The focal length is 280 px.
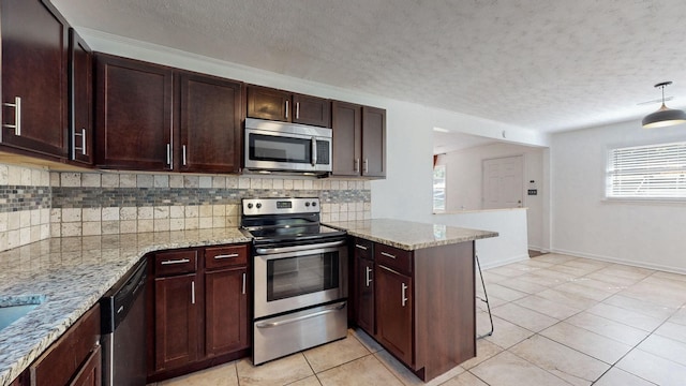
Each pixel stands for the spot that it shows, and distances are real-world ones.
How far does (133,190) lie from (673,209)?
680cm

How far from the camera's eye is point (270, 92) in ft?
7.63

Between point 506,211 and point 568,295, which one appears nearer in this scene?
point 568,295

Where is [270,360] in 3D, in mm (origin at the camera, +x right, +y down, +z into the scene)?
(-525, 1218, 2012)

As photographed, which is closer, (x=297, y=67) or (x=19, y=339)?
(x=19, y=339)

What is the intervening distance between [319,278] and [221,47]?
201cm

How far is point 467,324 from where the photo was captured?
2027 mm

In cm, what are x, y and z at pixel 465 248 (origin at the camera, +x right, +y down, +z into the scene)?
(89, 40, 201)

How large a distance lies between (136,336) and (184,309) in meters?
0.35

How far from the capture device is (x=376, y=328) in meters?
2.12

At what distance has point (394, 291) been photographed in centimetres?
191

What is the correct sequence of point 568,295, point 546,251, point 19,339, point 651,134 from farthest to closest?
1. point 546,251
2. point 651,134
3. point 568,295
4. point 19,339

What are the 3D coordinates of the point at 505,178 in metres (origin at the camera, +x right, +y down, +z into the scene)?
(3.57, -0.32, 6.09)

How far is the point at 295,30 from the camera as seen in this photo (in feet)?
6.51

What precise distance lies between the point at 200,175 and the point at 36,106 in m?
1.13

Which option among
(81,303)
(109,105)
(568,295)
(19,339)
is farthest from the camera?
(568,295)

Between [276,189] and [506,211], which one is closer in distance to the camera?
[276,189]

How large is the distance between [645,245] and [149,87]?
22.2ft

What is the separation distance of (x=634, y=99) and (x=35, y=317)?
537cm

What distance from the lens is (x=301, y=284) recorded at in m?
2.14

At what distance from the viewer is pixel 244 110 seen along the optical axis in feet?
7.30

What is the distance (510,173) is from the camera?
6.01 m

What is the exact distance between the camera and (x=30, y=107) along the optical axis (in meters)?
1.20
